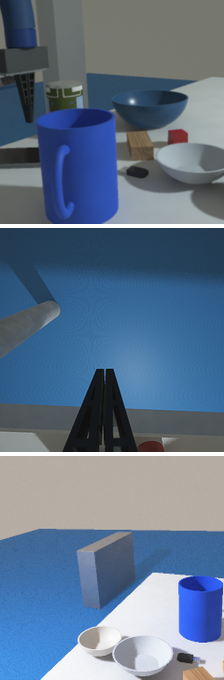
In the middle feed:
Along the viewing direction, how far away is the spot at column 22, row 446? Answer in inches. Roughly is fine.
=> It's 5 in away.
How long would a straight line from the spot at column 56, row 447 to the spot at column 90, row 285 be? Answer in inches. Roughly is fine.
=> Roughly 27 in in a straight line.
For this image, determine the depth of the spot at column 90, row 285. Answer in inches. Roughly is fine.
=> Somewhere near 28 in.
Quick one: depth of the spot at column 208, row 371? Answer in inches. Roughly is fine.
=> Close to 36 in.
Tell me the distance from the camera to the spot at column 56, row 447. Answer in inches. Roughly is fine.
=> I'd say 5 in.
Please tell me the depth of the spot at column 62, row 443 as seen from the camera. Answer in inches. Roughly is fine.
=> About 5 in from the camera.
